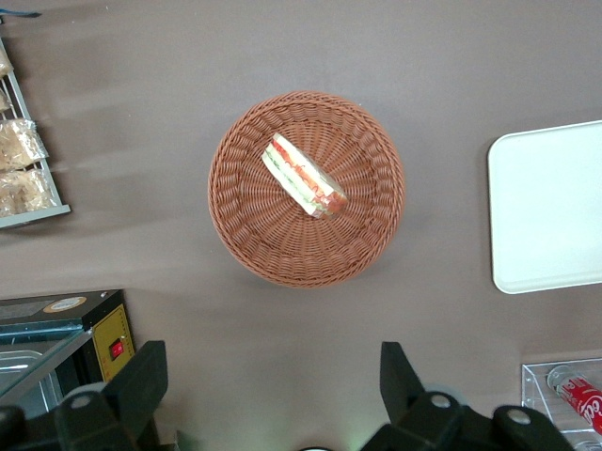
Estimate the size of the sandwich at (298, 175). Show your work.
Real span ≈ 13.8 cm
Opposite edges: (268, 145), (335, 212)
Span in pixels = √((335 - 268)² + (212 - 145)²) = 95 px
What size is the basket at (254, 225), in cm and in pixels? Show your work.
Real span ≈ 29.0 cm
Opposite edges: (306, 91), (306, 287)
Span in pixels = 287 - 91 = 196 px
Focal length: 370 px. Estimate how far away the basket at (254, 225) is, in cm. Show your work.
Depth = focal length · real span / span in pixels = 370 · 29.0 / 196 = 54.7 cm
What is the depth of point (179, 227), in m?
0.618
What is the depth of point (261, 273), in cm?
57.3
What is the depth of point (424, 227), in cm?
60.3
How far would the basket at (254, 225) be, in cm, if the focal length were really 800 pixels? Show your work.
Depth = focal length · real span / span in pixels = 800 · 29.0 / 196 = 118.4 cm
